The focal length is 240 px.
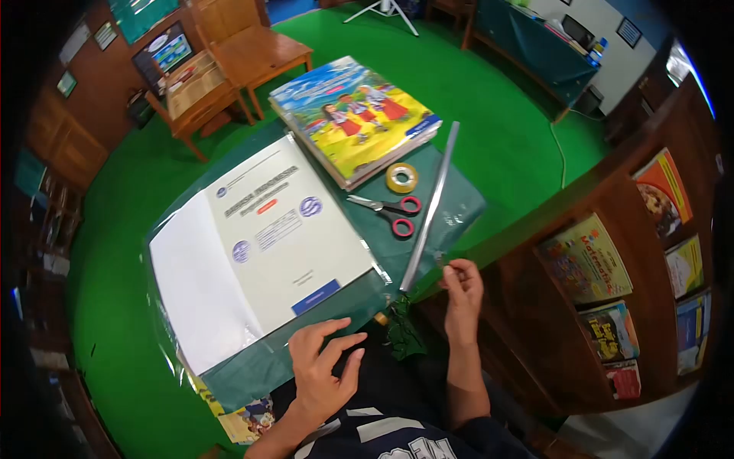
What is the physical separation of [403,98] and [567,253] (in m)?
0.481

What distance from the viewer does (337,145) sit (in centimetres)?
35.7

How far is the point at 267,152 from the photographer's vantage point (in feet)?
1.276

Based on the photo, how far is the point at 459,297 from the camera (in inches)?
12.30

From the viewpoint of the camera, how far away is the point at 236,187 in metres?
0.364

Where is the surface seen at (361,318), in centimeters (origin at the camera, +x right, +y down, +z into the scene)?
(-1.2, 12.1, 31.7)

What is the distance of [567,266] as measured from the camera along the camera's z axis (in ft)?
1.308

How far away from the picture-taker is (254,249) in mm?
333

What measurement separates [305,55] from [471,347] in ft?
5.002

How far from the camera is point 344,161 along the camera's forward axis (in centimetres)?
34.6

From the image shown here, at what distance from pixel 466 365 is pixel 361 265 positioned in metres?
0.231

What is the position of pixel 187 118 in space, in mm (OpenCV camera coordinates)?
(-977, -607, 853)

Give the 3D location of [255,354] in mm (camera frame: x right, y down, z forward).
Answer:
(-177, 187, 295)

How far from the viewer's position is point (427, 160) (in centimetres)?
39.5

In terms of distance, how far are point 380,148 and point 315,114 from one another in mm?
144

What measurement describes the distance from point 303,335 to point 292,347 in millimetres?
27

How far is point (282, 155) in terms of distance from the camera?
385mm
